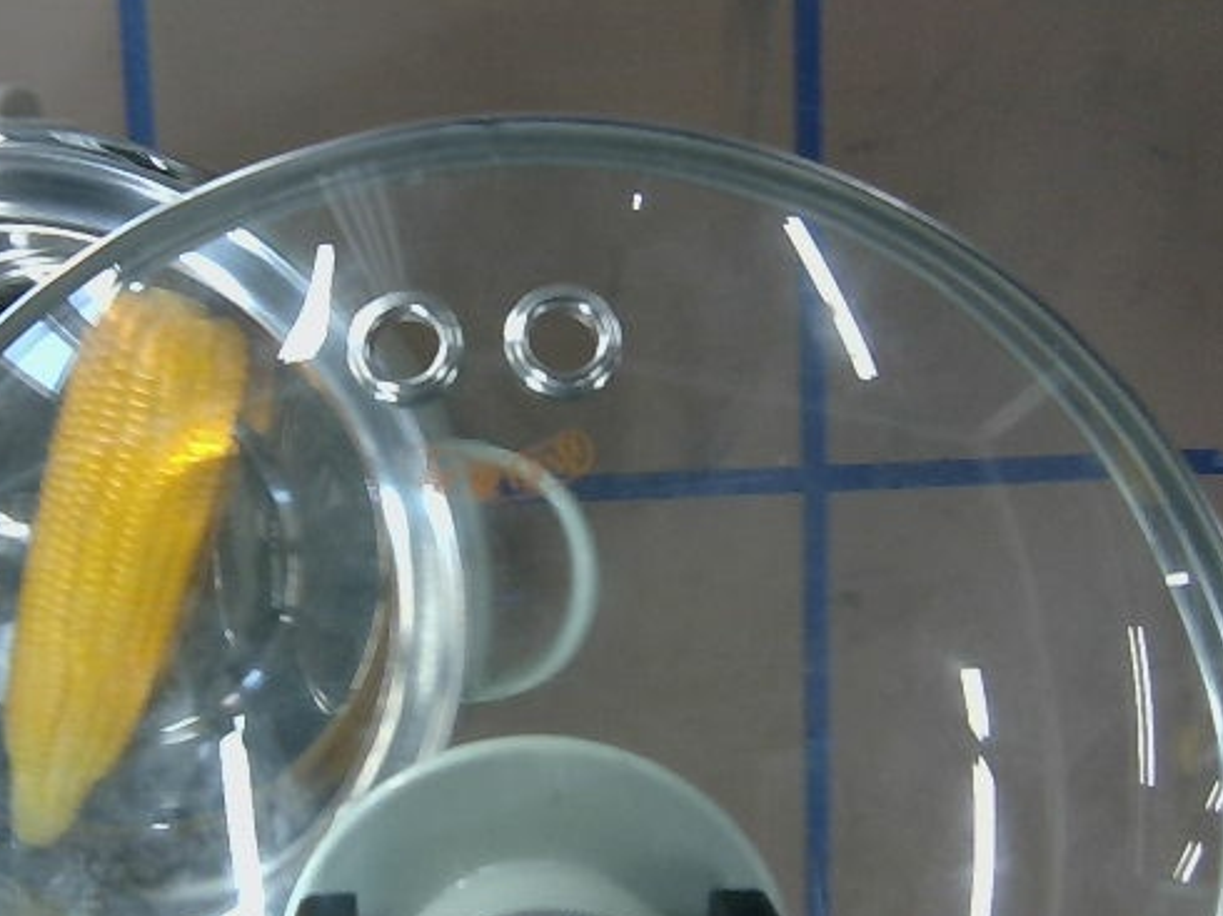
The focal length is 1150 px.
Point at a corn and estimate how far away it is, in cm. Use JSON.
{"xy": [143, 443], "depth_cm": 24.4}
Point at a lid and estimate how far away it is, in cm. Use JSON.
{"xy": [635, 440], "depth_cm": 41.5}
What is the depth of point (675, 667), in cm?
44.4
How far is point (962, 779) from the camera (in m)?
0.44
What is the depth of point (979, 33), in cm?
41.9
